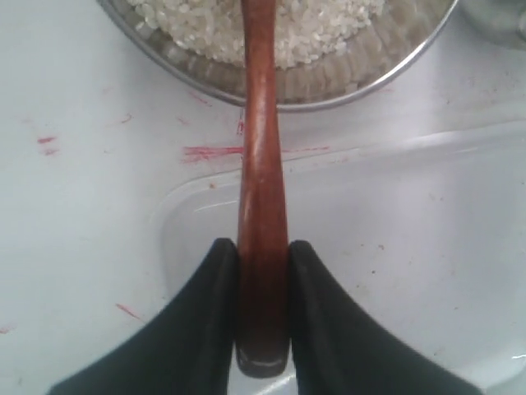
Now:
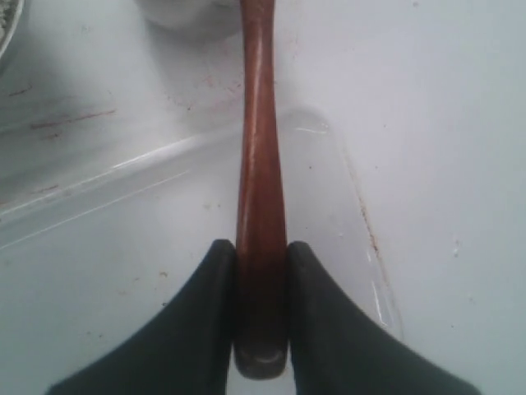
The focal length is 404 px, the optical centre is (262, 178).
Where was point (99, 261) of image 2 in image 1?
[339, 223]
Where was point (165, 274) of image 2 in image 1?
[382, 249]
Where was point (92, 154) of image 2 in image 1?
[362, 126]
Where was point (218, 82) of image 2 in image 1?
[479, 83]
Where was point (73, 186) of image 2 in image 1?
[340, 152]
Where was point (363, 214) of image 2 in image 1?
out of view
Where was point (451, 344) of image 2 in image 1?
out of view
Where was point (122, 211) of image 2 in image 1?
[368, 185]
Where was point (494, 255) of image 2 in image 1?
out of view
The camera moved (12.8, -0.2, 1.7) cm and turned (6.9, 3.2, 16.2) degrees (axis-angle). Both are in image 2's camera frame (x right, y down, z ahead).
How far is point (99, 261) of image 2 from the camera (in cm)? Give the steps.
In image 1: (339, 223)
Lens distortion: small
With the camera's turn undone = (339, 223) rotated by (-6.9, -3.2, -16.2) degrees = (334, 251)
Parallax in x = 334 − 99 = 235 px
Pixels from centre = 334 − 262 = 72 px
Depth = (focal length × move right − pixels from centre × move ahead) / parallax = (404 × 12.8 − 72 × 1.7) / 235 = (5171.2 − 122.4) / 235 = 5048.8 / 235 = 21.5 cm
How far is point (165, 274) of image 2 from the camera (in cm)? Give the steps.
In image 1: (382, 249)
Lens distortion: small
With the camera's turn undone = (382, 249) rotated by (-6.9, -3.2, -16.2) degrees = (382, 264)
Parallax in x = 382 − 165 = 217 px
Pixels from centre = 382 − 262 = 120 px
Depth = (focal length × move right − pixels from centre × move ahead) / parallax = (404 × 12.8 − 120 × 1.7) / 217 = (5171.2 − 204) / 217 = 4967.2 / 217 = 22.9 cm
